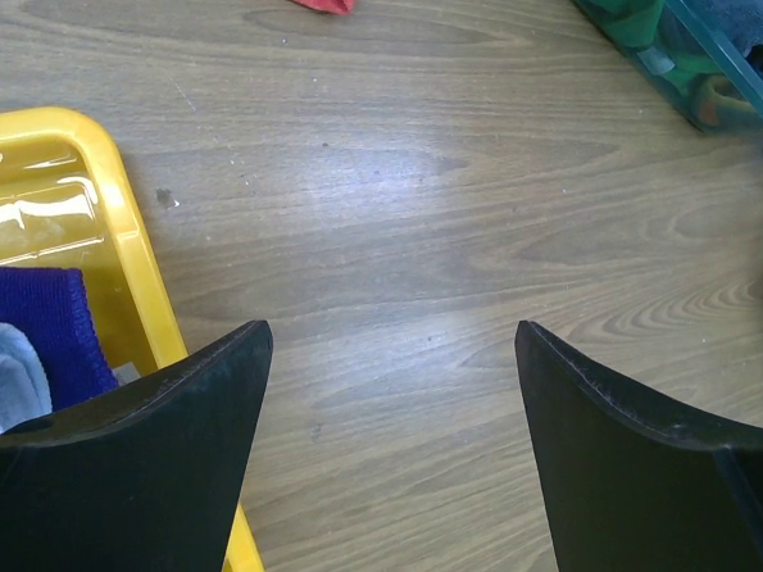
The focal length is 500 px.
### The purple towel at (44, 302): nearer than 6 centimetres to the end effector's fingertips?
nope

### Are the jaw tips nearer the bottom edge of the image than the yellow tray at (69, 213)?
yep

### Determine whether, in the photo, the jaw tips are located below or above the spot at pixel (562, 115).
below

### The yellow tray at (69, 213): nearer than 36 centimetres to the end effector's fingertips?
yep

